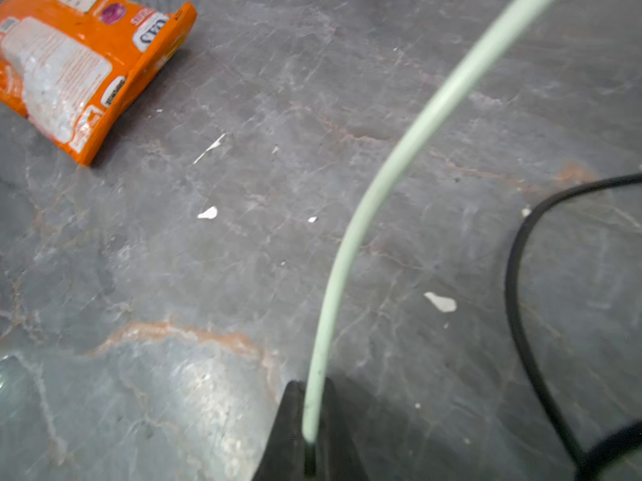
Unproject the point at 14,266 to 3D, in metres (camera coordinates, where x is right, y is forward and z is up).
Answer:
(-0.172, 0.142, -0.014)

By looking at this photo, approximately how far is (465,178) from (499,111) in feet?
0.15

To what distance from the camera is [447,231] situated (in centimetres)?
12.0

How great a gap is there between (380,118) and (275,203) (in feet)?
0.24

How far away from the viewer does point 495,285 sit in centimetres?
10.9

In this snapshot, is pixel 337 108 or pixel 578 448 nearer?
pixel 578 448

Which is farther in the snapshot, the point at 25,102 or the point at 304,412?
the point at 25,102

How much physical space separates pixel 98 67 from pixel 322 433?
228mm

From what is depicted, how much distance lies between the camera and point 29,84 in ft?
0.52

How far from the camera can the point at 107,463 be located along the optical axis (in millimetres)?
98

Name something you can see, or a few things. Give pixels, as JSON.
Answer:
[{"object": "pale green cable", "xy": [390, 175]}]

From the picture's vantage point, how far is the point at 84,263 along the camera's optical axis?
0.448 feet

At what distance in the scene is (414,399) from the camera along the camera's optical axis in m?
0.10

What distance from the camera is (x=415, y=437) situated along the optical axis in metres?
0.09

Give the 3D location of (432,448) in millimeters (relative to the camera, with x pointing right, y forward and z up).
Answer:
(36, 90, -64)

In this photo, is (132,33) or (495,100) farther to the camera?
(132,33)

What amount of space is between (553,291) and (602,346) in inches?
0.80

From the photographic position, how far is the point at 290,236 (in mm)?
129
